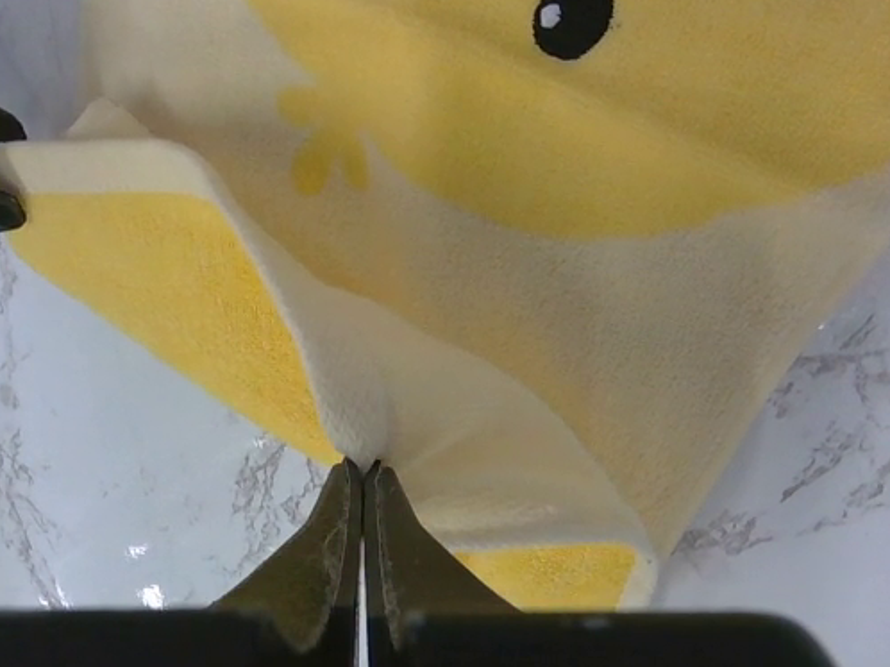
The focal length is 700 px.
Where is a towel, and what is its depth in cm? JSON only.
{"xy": [574, 224], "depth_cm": 19.0}
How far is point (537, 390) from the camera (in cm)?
21.0
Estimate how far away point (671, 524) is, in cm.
20.7
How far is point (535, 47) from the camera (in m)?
0.179
